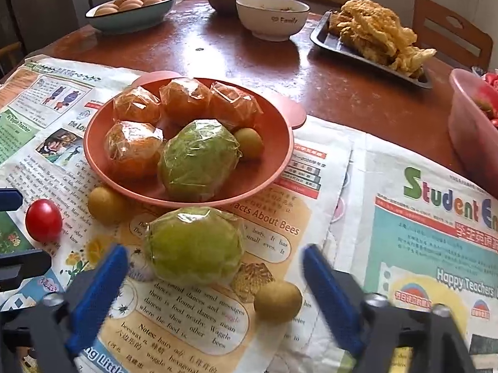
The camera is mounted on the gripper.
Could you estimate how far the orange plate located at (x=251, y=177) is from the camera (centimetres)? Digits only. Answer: 17.1
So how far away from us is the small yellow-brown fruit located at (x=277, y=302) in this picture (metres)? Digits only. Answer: 0.112
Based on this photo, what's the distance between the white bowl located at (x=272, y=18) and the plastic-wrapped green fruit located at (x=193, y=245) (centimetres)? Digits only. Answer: 32.6
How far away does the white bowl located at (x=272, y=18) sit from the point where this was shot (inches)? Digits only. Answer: 11.8
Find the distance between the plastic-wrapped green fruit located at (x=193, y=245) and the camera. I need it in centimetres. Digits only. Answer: 11.3
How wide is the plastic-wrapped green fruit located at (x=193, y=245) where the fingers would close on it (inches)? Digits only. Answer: 1.9
